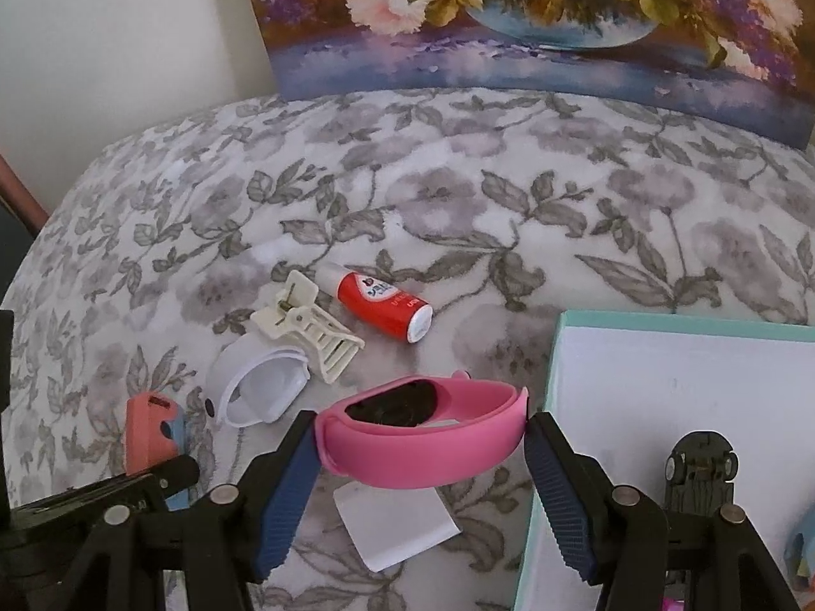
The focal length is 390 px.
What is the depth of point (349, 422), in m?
0.103
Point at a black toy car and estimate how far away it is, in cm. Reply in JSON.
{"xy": [699, 469], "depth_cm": 12.8}
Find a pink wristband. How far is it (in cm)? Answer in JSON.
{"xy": [426, 438], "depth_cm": 9.5}
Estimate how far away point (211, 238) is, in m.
0.297
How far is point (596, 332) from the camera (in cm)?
18.0
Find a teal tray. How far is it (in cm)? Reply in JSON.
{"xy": [730, 328], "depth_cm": 15.5}
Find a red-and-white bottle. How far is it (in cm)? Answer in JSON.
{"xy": [385, 303], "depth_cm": 20.5}
